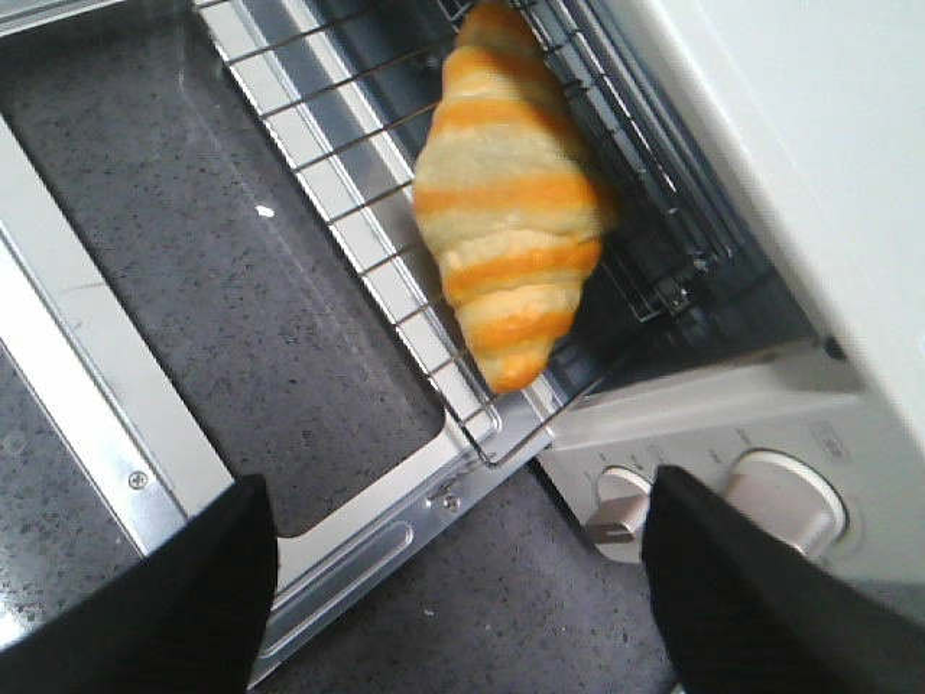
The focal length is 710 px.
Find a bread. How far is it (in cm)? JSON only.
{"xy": [515, 206], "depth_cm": 25.3}
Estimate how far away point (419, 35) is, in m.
0.349
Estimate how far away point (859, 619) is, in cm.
7.2
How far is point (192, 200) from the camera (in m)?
0.320
